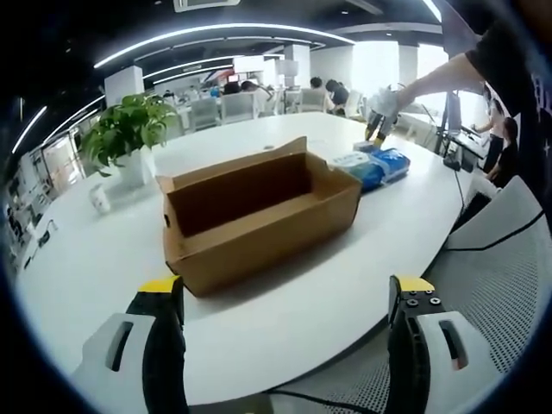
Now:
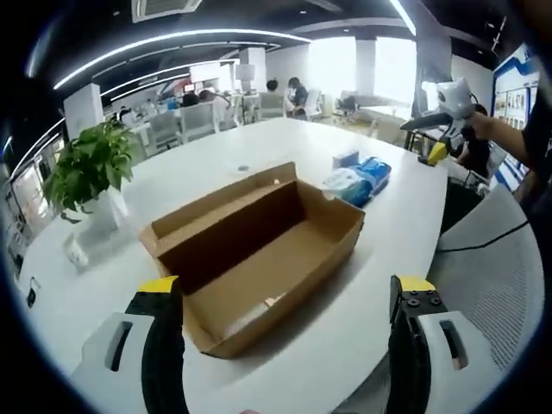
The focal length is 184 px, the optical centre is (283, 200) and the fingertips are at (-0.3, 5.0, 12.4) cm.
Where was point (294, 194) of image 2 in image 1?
[302, 166]
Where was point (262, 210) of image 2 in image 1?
[270, 174]
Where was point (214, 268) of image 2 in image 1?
[217, 217]
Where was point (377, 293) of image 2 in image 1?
[371, 264]
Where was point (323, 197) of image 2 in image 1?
[327, 167]
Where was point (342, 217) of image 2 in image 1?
[339, 186]
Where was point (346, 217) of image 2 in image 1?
[341, 185]
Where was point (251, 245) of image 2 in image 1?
[254, 204]
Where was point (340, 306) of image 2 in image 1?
[327, 270]
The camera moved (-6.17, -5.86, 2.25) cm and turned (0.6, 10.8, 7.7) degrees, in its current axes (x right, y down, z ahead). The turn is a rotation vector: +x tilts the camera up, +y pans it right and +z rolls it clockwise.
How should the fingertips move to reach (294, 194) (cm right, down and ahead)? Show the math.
Same point in image 1: (302, 166)
Lens distortion: small
With the camera's turn undone = (302, 166) rotated by (-0.6, -10.8, -7.7) degrees = (263, 168)
Shift in x = 263 − 294 = -31 px
Pixels from centre = 263 − 283 = -20 px
Depth = (focal length × move right − pixels from centre × move ahead) / shift = (184 × (-6.17) − (-20) × 2.25) / (-31) = (-1135.28 − (-45)) / (-31) = -1090.28 / (-31) = 35.2 cm
Right of the camera = (x − centre x) × depth / focal length = (294 − 283) × 35.2 / 184 = 2.1 cm
Down from the camera = (y − centre y) × depth / focal length = (194 − 200) × 35.2 / 184 = -1.1 cm
From the fingertips = (right, down, depth) − fingertips = (2.1, -1.1, 35.2) − (-0.3, 5.0, 12.4) = (2.4, -6.1, 22.8) cm
Between the fingers? no
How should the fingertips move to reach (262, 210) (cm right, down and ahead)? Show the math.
Same point in image 1: (270, 174)
Lens distortion: small
With the camera's turn undone = (270, 174) rotated by (-0.6, -10.8, -7.7) degrees = (231, 180)
Shift in x = 231 − 262 = -31 px
Pixels from centre = 231 − 283 = -52 px
Depth = (focal length × move right − pixels from centre × move ahead) / shift = (184 × (-6.17) − (-52) × 2.25) / (-31) = (-1135.28 − (-117)) / (-31) = -1018.28 / (-31) = 32.8 cm
Right of the camera = (x − centre x) × depth / focal length = (262 − 283) × 32.8 / 184 = -3.7 cm
Down from the camera = (y − centre y) × depth / focal length = (210 − 200) × 32.8 / 184 = 1.8 cm
From the fingertips = (right, down, depth) − fingertips = (-3.7, 1.8, 32.8) − (-0.3, 5.0, 12.4) = (-3.4, -3.2, 20.4) cm
Between the fingers? no
